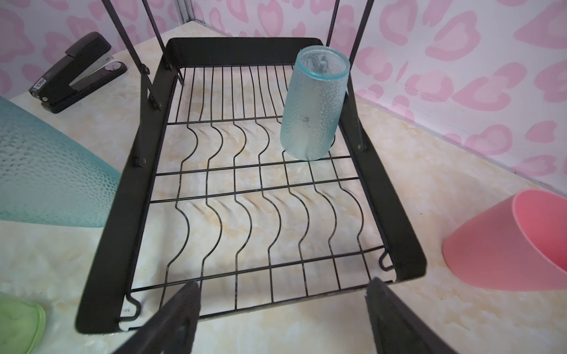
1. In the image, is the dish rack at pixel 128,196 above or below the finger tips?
Above
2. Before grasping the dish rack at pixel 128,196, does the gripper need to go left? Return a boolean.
True
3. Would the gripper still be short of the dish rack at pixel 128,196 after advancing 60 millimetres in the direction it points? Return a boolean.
True
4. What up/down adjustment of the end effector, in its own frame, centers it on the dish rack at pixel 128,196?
22 millimetres down
